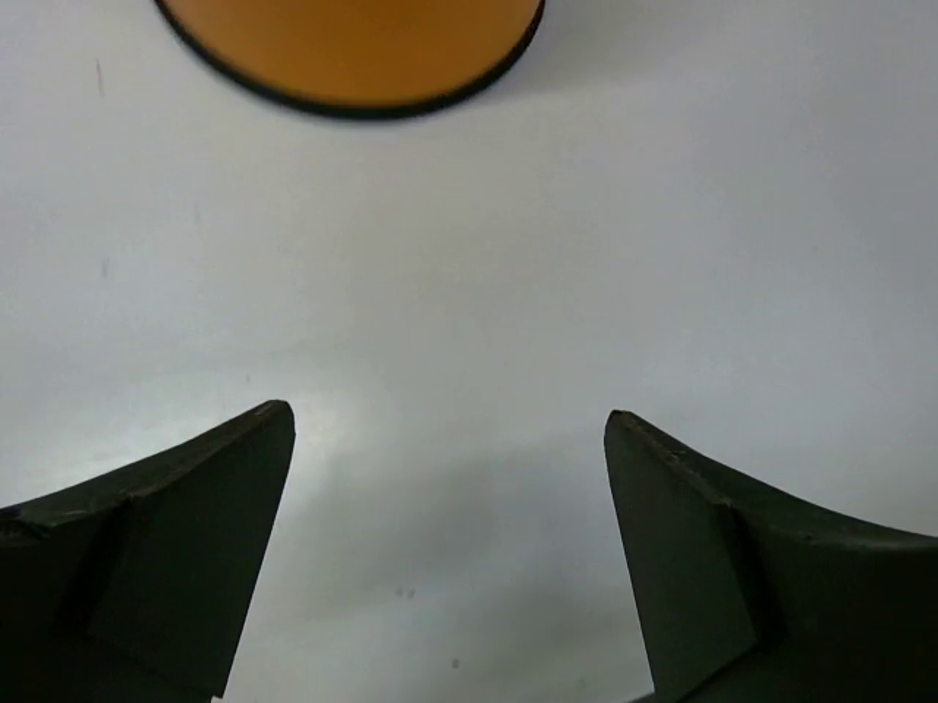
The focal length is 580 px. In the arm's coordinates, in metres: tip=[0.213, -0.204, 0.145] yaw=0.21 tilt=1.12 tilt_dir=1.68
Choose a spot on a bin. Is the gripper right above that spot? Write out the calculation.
Bin: at (352, 51)
Going straight down, the gripper lands at: (399, 452)
Error right in the picture ≈ -0.034 m
Error up in the picture ≈ 0.204 m
Picture right, in the arm's axes = (cos(yaw), sin(yaw)) = (cos(0.21), sin(0.21)) = (0.978, 0.208)
Picture up, in the arm's axes = (-sin(yaw), cos(yaw)) = (-0.208, 0.978)
Move = error right × picture right + error up × picture up = -0.034 × (0.978, 0.208) + 0.204 × (-0.208, 0.978) = (-0.076, 0.192) m
Goal = tip + move = (0.213, -0.204) + (-0.076, 0.192) = (0.137, -0.012) m
Distance to move = √((-0.076)² + 0.192²) = 0.206 m
Lined up (within 0.02 m)? 0.206 ≥ 0.02, so no
